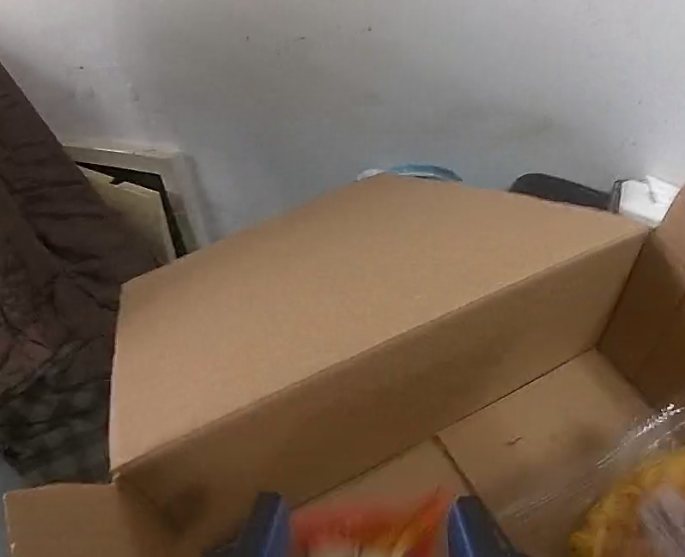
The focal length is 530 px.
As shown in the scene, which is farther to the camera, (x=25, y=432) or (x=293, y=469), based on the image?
(x=25, y=432)

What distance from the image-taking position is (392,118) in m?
0.487

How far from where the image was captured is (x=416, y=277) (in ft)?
0.679

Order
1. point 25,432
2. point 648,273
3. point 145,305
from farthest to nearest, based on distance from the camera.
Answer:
point 25,432, point 145,305, point 648,273

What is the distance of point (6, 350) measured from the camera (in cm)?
49.8

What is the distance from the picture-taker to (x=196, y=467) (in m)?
0.157

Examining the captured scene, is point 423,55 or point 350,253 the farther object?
point 423,55

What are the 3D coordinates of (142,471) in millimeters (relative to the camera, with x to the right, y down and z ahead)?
(-62, 57, 145)

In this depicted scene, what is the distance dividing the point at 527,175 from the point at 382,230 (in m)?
0.220

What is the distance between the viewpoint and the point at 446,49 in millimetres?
414

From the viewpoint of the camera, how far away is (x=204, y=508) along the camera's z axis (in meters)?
0.173

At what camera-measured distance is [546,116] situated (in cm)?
40.6

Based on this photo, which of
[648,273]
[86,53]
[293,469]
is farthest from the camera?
[86,53]

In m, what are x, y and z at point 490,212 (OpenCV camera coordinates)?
(0.074, -0.035, 0.259)

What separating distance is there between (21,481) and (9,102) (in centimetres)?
44.4

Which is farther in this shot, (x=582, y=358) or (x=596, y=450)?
(x=582, y=358)

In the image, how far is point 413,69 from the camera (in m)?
0.444

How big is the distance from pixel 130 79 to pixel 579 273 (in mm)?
615

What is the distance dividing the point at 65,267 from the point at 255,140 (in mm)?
278

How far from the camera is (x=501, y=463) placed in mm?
217

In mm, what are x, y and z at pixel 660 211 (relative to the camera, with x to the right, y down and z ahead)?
(229, -58, 334)

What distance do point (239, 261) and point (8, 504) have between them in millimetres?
211

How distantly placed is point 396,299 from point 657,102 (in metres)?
0.308
